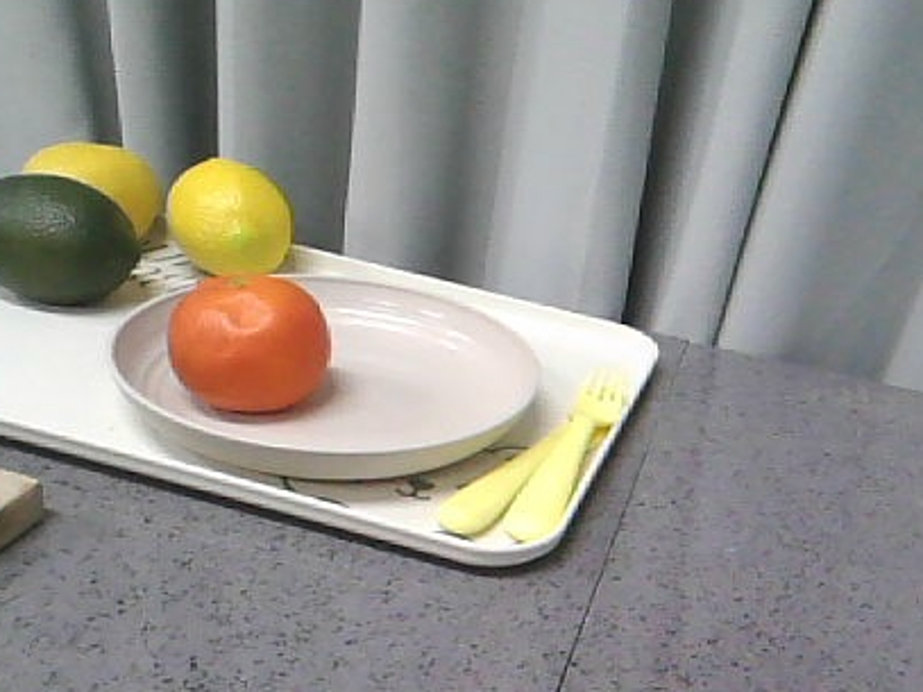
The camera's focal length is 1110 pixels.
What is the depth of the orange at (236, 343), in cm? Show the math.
Physical span ≈ 7.0 cm
Edges: (168, 343), (329, 343)
Span in pixels = 329 - 168 = 161 px
Depth = focal length × physical span / span in pixels = 1110 × 7.0 / 161 = 48.3 cm
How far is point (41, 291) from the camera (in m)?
0.580
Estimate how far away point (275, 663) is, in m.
0.377
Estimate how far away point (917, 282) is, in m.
0.650
